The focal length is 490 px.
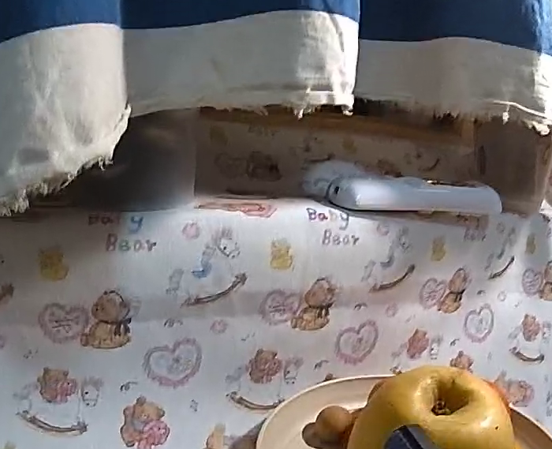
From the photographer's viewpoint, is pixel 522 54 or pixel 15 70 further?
pixel 522 54

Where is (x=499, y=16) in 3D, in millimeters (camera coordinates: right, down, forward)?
(157, -143, 284)

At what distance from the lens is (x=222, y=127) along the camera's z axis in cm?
40.4

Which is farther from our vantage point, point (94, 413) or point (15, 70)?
point (94, 413)

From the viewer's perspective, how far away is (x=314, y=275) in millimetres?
305

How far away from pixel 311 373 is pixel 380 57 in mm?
242

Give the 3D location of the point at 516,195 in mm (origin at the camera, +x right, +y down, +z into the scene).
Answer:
(232, -33, 424)

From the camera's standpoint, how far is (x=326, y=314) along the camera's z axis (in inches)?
12.54

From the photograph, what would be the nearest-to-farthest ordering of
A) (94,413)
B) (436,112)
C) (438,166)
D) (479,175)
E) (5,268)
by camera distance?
1. (5,268)
2. (94,413)
3. (436,112)
4. (479,175)
5. (438,166)

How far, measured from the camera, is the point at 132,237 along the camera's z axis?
253 mm

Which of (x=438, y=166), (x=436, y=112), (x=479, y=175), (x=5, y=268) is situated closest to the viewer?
(x=5, y=268)

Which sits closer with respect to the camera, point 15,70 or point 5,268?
point 15,70

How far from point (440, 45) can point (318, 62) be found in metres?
0.14

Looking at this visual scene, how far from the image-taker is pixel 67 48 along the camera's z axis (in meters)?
0.14

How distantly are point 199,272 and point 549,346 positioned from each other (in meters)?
0.34

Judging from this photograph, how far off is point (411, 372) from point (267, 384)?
0.363 ft

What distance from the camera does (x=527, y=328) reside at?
0.40m

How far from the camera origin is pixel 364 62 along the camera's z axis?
0.36 metres

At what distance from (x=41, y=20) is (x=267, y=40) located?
0.11m

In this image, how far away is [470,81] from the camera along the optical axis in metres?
0.30

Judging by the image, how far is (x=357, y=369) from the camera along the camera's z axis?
1.111 feet

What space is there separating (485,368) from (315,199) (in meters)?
0.22

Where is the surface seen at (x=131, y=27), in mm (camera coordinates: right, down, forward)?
(-63, -94, 207)
